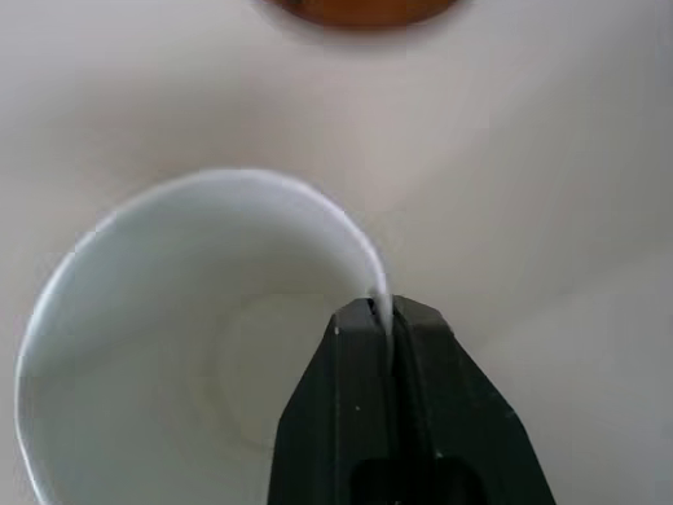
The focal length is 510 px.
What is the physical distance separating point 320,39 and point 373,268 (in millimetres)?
146

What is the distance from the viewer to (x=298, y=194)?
9.0 centimetres

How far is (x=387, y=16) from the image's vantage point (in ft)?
0.667

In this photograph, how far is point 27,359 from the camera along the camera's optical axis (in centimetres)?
8.9

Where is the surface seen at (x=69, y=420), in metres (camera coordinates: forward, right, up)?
(0.093, -0.050, -0.032)

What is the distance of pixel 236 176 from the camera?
0.087 metres

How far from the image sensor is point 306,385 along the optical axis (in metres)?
0.070

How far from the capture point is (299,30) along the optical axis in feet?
0.679

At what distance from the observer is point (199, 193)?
0.298 ft

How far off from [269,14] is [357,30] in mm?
36

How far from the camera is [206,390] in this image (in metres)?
0.143

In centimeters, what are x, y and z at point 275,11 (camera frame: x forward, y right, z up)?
(20.9, -2.5, 9.7)

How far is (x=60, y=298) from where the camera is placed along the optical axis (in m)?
0.092

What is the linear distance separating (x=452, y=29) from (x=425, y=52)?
0.049 ft

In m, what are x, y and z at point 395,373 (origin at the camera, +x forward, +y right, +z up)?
(0.077, 0.009, -0.018)

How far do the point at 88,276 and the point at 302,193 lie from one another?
1.73 inches

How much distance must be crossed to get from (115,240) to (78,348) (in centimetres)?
2.3

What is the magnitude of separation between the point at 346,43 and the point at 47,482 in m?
0.181
